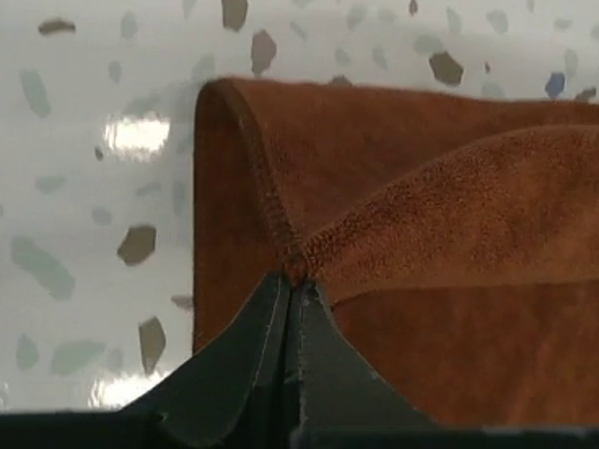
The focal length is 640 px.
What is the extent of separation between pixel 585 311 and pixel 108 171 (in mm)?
271

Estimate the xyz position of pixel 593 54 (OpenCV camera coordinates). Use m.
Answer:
(0.168, -0.097, 0.348)

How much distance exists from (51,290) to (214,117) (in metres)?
0.098

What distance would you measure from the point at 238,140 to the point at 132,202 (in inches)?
2.06

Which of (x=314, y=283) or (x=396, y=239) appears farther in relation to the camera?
(x=396, y=239)

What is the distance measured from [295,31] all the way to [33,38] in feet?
0.367

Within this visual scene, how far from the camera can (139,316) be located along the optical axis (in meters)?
0.282

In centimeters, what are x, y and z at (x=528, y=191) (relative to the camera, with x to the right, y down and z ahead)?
(6.7, -1.0, 18.3)

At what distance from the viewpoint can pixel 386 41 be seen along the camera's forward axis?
1.001ft

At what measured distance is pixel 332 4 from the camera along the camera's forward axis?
0.964ft

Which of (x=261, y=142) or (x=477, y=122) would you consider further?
(x=477, y=122)

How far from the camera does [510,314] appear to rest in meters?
0.342

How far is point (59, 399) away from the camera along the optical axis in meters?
0.275

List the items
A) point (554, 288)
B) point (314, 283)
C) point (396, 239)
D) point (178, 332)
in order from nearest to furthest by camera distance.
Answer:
point (314, 283) → point (396, 239) → point (178, 332) → point (554, 288)

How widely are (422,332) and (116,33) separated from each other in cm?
20.3

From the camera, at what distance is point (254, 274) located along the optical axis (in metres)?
0.286

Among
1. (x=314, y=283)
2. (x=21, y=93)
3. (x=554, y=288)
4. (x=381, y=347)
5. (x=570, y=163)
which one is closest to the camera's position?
(x=314, y=283)

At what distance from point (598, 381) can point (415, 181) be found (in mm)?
267

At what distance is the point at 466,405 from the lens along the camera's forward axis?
34.0 cm

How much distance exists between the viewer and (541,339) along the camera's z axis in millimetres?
351

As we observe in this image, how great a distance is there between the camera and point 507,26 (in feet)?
1.073

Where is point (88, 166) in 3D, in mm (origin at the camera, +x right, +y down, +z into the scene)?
(-88, -24, 267)

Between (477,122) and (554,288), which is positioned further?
(554,288)
